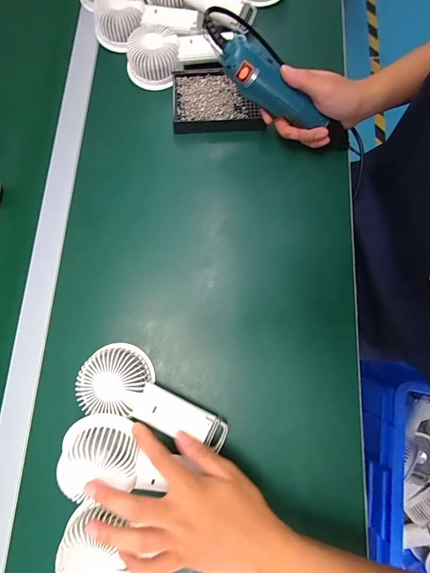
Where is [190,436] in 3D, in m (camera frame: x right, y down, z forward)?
(-0.027, 0.161, 0.306)

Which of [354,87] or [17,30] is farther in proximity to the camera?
[17,30]

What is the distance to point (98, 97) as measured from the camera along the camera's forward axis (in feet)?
1.361

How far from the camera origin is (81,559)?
11.15 inches

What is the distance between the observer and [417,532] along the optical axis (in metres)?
0.620

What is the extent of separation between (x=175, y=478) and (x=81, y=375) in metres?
0.146

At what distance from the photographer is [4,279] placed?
72.4cm

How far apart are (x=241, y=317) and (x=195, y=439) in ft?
0.497

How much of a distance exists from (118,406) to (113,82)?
1.528 feet

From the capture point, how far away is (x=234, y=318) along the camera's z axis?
374mm

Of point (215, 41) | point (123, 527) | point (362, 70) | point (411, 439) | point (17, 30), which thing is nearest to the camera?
point (123, 527)

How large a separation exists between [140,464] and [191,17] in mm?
617

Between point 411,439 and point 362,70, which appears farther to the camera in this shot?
point 362,70

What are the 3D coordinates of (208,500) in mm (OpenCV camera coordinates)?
(-7, 199, 268)

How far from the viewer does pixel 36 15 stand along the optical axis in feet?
2.814

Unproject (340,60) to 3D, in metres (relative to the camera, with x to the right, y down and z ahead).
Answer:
(0.314, -0.570, 0.722)

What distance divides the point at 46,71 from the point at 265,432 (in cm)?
134.3

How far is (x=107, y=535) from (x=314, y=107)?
513mm

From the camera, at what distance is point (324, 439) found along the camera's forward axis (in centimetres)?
35.0

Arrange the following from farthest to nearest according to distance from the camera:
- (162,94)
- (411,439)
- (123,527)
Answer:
(411,439), (162,94), (123,527)

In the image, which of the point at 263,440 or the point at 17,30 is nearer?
the point at 263,440

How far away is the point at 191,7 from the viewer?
428mm

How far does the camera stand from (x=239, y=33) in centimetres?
43.3
